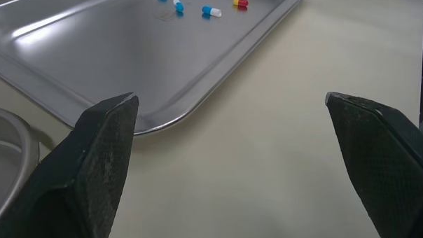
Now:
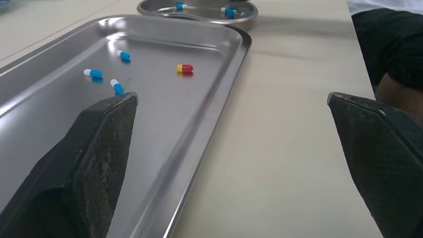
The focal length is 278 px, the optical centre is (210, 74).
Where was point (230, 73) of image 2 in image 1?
[282, 9]
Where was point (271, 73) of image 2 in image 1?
[322, 22]
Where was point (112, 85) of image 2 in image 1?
[174, 3]
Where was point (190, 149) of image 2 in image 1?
[232, 53]
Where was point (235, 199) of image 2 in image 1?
[261, 105]
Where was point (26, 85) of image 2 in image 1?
out of view
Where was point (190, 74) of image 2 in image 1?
[245, 9]
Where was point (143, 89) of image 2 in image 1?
[199, 12]
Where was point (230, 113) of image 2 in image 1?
[274, 45]
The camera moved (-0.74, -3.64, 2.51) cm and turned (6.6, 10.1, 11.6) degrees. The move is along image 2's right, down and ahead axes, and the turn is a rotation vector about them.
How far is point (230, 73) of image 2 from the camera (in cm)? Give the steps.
Match in image 1: (282, 9)
Lens distortion: small
Without the rotation = (282, 9) rotated by (-6.6, -10.1, -11.6) degrees = (220, 35)
Parallax in y = 35 - 73 = -38 px
Pixels from centre = 35 - 74 = -39 px
Depth = (focal length * move down - pixels from centre * move ahead) / parallax = (278 * (-3.64) - (-39) * 2.51) / (-38) = (-1011.92 - (-97.89)) / (-38) = -914.03 / (-38) = 24.1 cm
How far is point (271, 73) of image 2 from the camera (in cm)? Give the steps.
Match in image 1: (322, 22)
Lens distortion: small
Without the rotation = (322, 22) rotated by (-6.6, -10.1, -11.6) degrees = (259, 41)
Parallax in y = 41 - 73 = -32 px
Pixels from centre = 41 - 74 = -33 px
Depth = (focal length * move down - pixels from centre * move ahead) / parallax = (278 * (-3.64) - (-33) * 2.51) / (-32) = (-1011.92 - (-82.83)) / (-32) = -929.09 / (-32) = 29.0 cm
